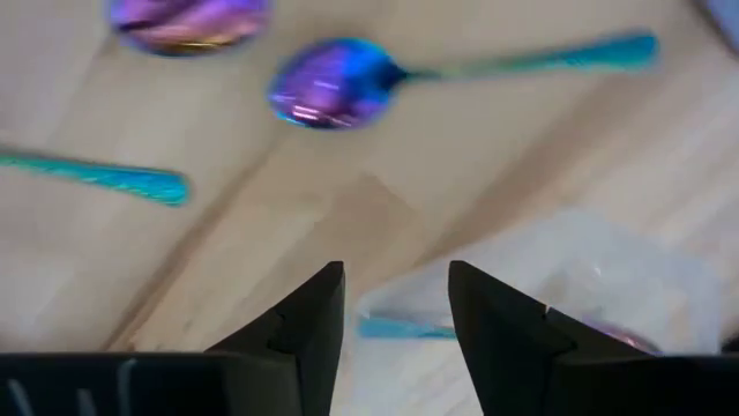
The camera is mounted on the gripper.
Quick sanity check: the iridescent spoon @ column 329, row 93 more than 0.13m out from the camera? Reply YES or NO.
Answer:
YES
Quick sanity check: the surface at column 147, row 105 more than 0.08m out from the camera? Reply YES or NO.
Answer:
YES
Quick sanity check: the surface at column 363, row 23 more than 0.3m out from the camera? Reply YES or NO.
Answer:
NO
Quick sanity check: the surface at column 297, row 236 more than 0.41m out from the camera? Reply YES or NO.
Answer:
NO
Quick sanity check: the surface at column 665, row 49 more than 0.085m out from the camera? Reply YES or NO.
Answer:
YES
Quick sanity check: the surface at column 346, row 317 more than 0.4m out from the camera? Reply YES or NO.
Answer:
NO
